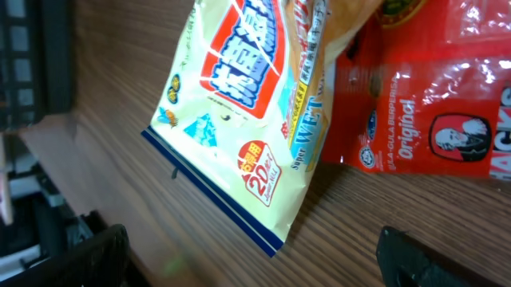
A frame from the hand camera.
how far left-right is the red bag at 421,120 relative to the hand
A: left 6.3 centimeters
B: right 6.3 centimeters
B: right 6.3 centimeters
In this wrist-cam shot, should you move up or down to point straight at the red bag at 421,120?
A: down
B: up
B: up
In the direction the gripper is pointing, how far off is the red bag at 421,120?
2.0 centimeters.
